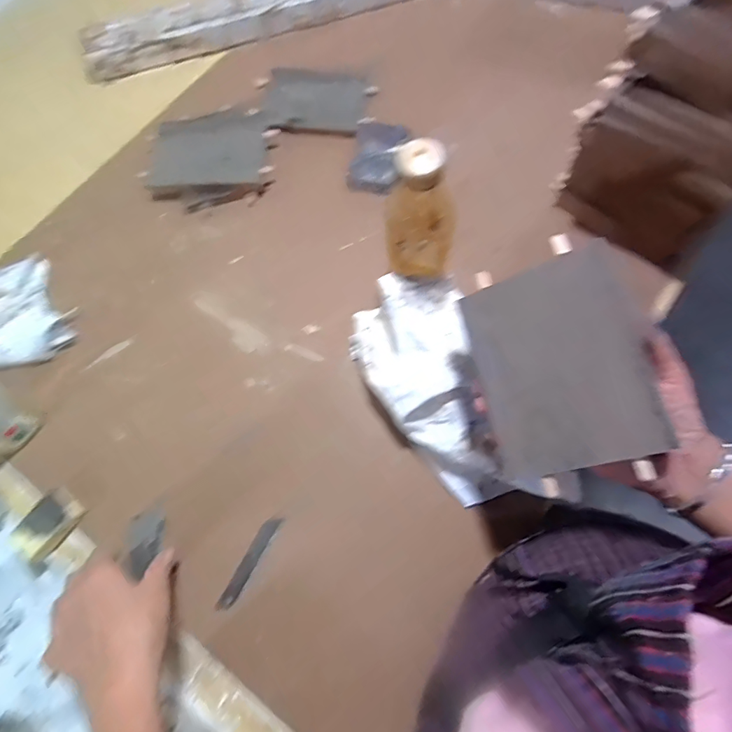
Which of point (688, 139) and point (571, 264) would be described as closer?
point (571, 264)

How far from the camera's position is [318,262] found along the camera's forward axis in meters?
0.588

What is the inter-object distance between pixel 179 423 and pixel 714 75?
0.633m

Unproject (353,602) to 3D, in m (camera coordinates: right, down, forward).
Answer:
(-0.015, 0.277, 0.513)

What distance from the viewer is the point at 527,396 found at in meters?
0.339

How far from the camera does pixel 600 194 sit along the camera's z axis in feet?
1.782

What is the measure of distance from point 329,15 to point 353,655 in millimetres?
929

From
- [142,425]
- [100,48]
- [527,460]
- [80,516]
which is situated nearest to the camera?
[527,460]

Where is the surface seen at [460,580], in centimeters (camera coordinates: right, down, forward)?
(11.8, 26.6, 54.4)

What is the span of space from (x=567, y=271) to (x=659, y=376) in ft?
0.320

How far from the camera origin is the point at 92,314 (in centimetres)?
68.1

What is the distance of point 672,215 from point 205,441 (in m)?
0.596

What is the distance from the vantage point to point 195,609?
442 millimetres

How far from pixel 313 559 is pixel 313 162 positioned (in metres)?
0.518

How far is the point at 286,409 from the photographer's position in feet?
1.850

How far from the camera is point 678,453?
30.8 cm

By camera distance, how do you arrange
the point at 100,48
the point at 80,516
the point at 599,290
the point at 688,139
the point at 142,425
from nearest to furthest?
the point at 599,290 → the point at 688,139 → the point at 80,516 → the point at 142,425 → the point at 100,48

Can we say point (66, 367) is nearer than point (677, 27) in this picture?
No

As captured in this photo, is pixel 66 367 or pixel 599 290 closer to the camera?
pixel 599 290

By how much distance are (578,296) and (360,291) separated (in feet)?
1.083

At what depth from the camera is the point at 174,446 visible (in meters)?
0.520

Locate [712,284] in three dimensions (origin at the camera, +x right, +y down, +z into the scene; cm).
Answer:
(131.9, -31.1, 167.0)

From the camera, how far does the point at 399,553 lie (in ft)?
1.817
